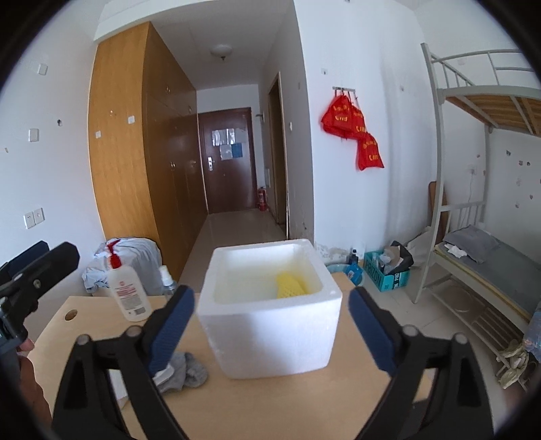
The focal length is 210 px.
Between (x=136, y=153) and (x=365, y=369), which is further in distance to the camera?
(x=136, y=153)

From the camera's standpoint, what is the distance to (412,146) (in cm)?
149.4

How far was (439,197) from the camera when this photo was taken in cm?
96.6

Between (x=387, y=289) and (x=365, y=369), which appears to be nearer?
(x=365, y=369)

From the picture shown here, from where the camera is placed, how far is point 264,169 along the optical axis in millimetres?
3769

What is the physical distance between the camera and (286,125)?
1927 mm

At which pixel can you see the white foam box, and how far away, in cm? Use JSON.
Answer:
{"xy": [270, 325], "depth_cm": 22.3}

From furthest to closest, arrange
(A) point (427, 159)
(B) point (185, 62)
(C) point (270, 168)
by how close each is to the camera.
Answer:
(C) point (270, 168) > (B) point (185, 62) > (A) point (427, 159)

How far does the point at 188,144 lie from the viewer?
2.724 m

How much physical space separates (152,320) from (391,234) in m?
2.090

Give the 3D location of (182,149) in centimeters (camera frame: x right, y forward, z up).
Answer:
(-116.5, 239.9, 106.0)

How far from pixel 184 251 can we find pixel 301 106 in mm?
1908

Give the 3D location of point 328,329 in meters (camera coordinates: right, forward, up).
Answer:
(0.074, 0.238, -0.127)

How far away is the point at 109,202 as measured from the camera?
4.454 feet

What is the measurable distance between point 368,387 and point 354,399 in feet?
0.103

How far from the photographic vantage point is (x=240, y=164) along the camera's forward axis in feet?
12.571

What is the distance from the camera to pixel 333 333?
0.244 metres

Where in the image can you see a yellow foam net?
(290, 286)

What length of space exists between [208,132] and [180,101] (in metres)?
1.344
